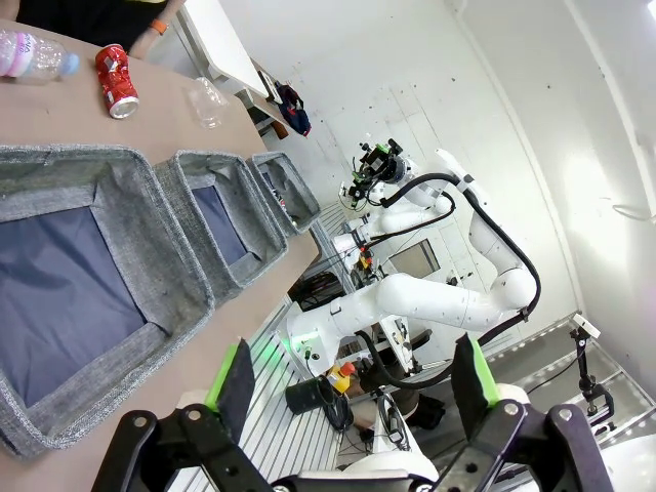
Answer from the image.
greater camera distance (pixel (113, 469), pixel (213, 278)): pixel (213, 278)
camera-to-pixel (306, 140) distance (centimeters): 371
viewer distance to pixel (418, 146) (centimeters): 349
